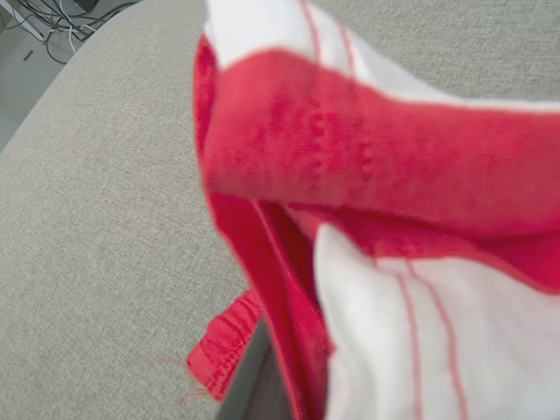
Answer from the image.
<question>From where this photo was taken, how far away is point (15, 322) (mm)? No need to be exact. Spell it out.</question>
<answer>two hundred eighty millimetres</answer>
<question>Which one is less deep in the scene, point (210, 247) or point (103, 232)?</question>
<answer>point (210, 247)</answer>
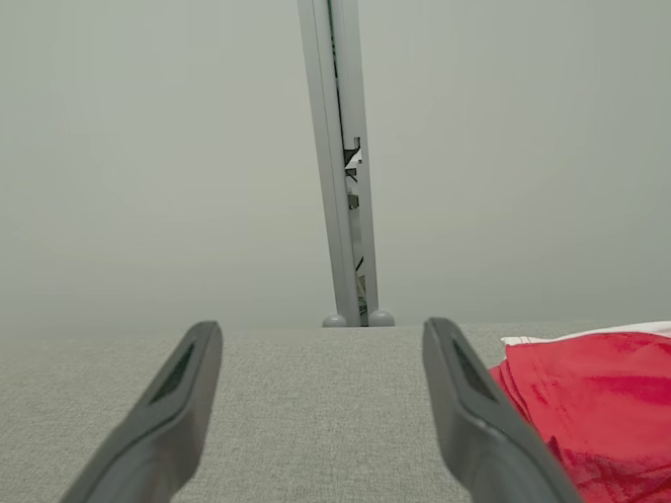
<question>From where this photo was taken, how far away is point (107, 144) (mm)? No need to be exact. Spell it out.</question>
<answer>six hundred ninety-two millimetres</answer>
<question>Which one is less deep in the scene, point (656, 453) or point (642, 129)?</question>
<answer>point (656, 453)</answer>
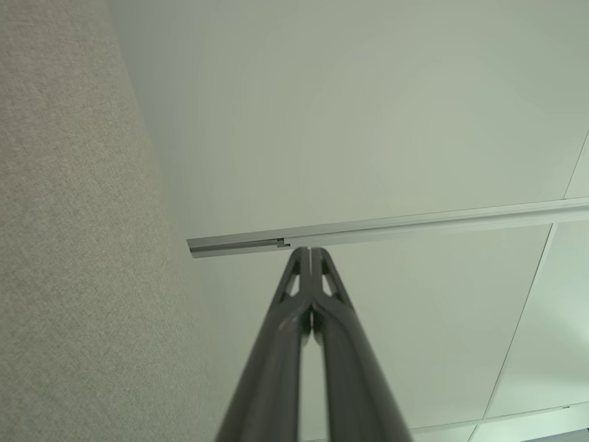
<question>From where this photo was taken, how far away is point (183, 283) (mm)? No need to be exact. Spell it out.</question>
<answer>three hundred eighty-six millimetres</answer>
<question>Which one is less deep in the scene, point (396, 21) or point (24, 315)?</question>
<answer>point (24, 315)</answer>
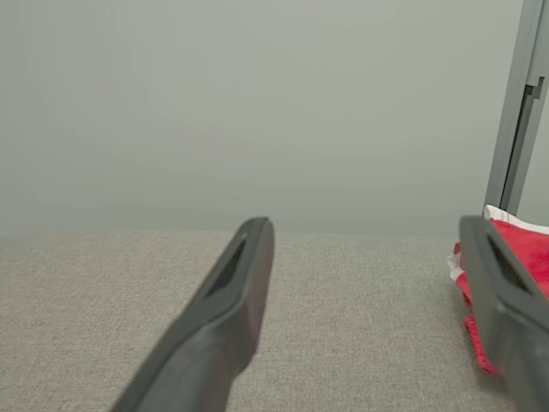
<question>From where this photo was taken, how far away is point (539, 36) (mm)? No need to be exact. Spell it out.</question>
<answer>six hundred seven millimetres</answer>
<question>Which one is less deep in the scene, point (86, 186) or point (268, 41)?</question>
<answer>point (268, 41)</answer>
